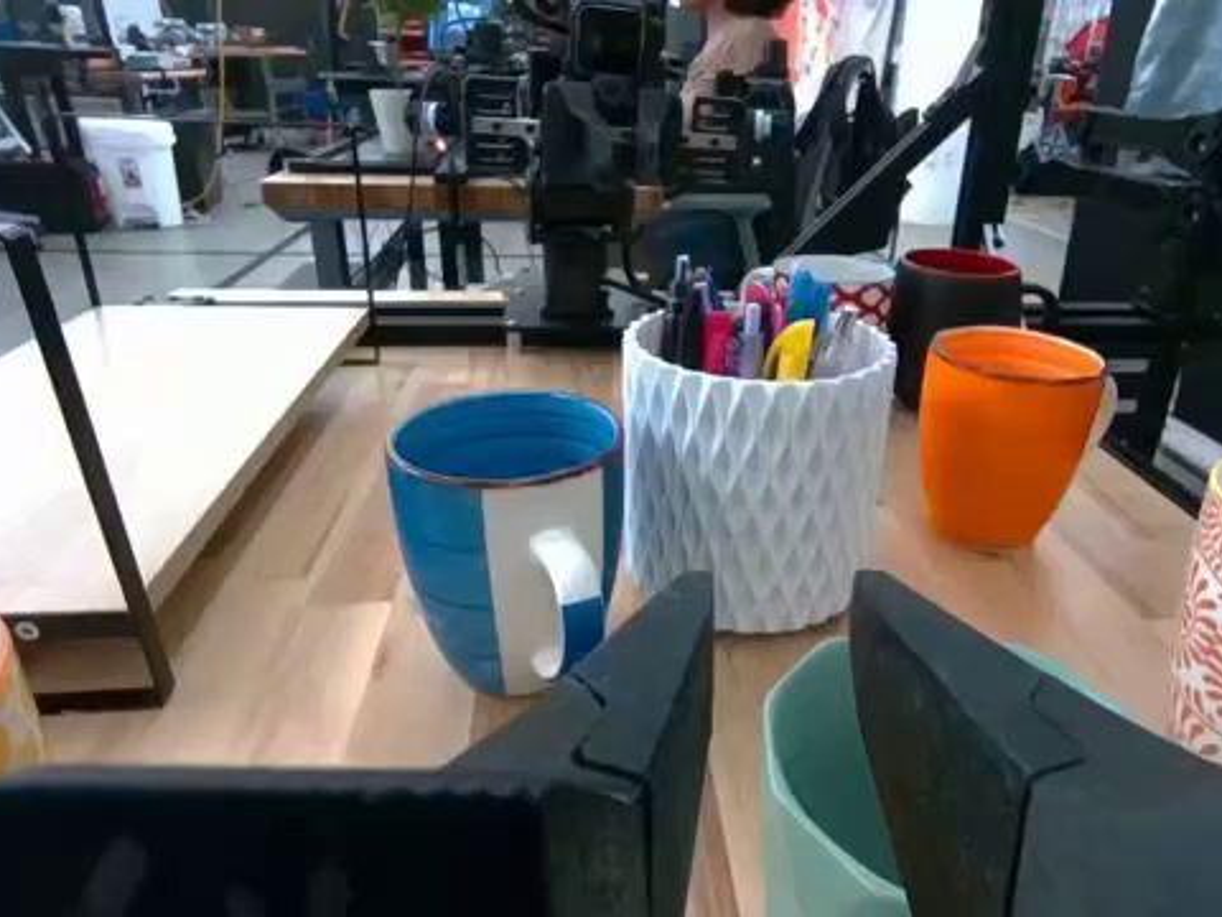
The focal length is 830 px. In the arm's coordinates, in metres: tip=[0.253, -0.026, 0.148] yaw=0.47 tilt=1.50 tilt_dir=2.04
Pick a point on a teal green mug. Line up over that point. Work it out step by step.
Teal green mug: at (828, 852)
Spot straight below the gripper: below the picture
Error right in the picture ≈ 0.013 m
Error up in the picture ≈ 0.018 m
Picture right, in the arm's axes = (cos(yaw), sin(yaw)) = (cos(0.47), sin(0.47)) = (0.892, 0.453)
Picture up, in the arm's axes = (-sin(yaw), cos(yaw)) = (-0.453, 0.892)
Move = error right × picture right + error up × picture up = 0.013 × (0.892, 0.453) + 0.018 × (-0.453, 0.892) = (0.003, 0.022) m
Goal = tip + move = (0.253, -0.026) + (0.003, 0.022) = (0.256, -0.004) m
Distance to move = √(0.003² + 0.022²) = 0.022 m
Lined up already (within 0.02 m)? 0.022 ≥ 0.02, so no
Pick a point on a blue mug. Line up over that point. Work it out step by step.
Blue mug: at (505, 457)
Spot straight below the gripper: below the picture
Error right in the picture ≈ -0.099 m
Error up in the picture ≈ 0.225 m
Picture right, in the arm's axes = (cos(yaw), sin(yaw)) = (cos(0.47), sin(0.47)) = (0.892, 0.453)
Picture up, in the arm's axes = (-sin(yaw), cos(yaw)) = (-0.453, 0.892)
Move = error right × picture right + error up × picture up = -0.099 × (0.892, 0.453) + 0.225 × (-0.453, 0.892) = (-0.190, 0.156) m
Goal = tip + move = (0.253, -0.026) + (-0.190, 0.156) = (0.063, 0.130) m
Distance to move = √((-0.190)² + 0.156²) = 0.246 m
Lined up already (within 0.02 m)? 0.246 ≥ 0.02, so no
